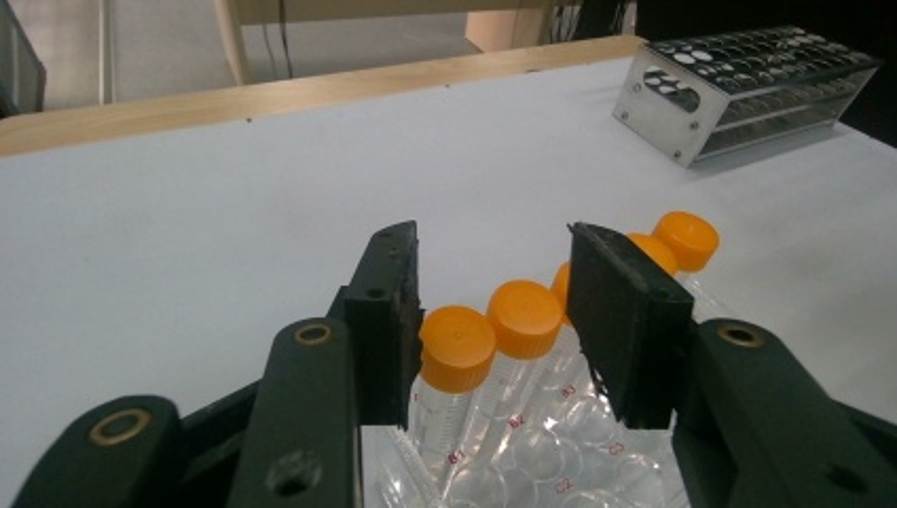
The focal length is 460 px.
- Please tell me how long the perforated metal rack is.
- Somewhere around 0.263 metres.
